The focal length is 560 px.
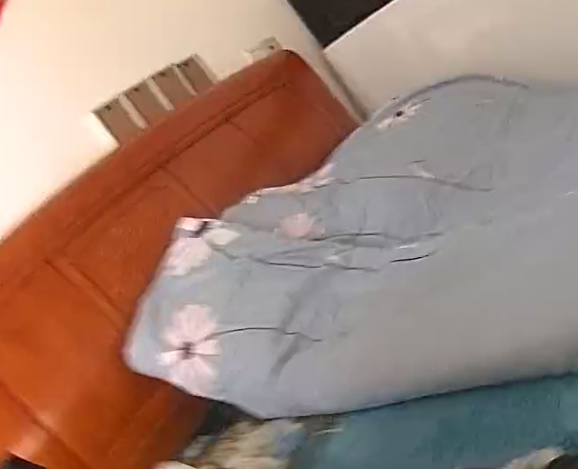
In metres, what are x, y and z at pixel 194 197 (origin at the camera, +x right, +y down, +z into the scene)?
(-0.234, -0.098, 1.370)

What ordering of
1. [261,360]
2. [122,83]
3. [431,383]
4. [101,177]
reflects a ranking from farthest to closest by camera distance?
[122,83] → [101,177] → [261,360] → [431,383]

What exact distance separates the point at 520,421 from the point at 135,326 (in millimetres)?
883

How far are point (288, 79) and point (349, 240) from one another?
2.671 ft

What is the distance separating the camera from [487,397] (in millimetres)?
587

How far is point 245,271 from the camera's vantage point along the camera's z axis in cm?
105.1

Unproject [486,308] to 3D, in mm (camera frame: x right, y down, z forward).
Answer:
(239, 88, 645)

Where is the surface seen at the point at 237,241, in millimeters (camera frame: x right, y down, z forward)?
(-101, 11, 1108)

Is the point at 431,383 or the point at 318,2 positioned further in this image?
the point at 318,2

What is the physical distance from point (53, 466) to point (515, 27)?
66.42 inches

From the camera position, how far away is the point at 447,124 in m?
1.310

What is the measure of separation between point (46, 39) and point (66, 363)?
0.944 metres

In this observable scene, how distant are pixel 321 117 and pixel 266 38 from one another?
0.433m

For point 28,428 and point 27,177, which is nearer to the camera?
point 28,428

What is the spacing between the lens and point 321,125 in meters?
1.703

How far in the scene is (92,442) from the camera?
3.449 feet

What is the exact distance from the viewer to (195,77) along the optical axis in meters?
1.698

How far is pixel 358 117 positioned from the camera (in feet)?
6.647

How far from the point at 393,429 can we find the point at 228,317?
0.424m

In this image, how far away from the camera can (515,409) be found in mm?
532

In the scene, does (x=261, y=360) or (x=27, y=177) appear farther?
(x=27, y=177)

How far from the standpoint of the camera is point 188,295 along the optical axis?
1.058m

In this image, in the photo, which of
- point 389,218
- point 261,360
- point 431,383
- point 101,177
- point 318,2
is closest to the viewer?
point 431,383
